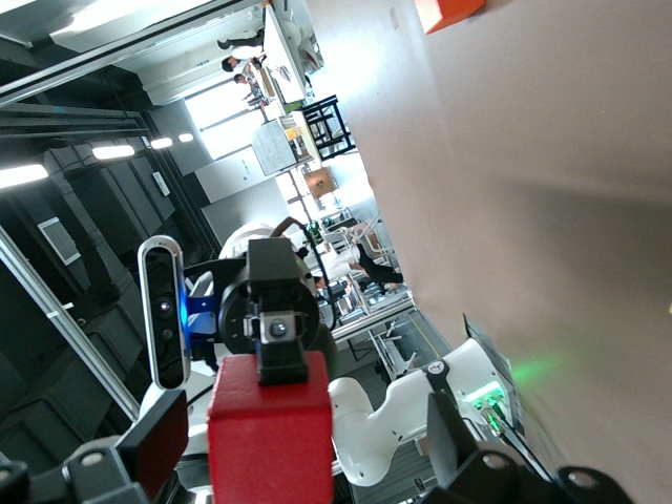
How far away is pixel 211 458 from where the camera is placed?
125mm

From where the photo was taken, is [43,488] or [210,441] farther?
[210,441]

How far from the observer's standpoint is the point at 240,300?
0.901 ft

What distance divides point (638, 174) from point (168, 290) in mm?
371

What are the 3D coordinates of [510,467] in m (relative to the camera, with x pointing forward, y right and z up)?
(0.102, 0.043, -0.054)

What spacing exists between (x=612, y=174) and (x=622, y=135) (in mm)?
36

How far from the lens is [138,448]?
11.3cm

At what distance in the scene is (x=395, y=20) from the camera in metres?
0.634

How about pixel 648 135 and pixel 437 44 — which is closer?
pixel 648 135

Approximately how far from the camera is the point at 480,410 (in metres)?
0.855

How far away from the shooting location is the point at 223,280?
0.327 metres

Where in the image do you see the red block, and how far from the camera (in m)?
(271, 431), 0.124 m

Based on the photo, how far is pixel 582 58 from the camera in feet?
1.040

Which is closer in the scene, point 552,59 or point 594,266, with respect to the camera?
point 552,59

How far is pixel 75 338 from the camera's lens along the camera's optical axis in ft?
4.334

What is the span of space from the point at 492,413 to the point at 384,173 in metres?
0.643

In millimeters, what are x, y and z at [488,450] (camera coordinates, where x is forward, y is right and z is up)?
(116, 43, -57)

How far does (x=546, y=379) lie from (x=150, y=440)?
64.8 centimetres
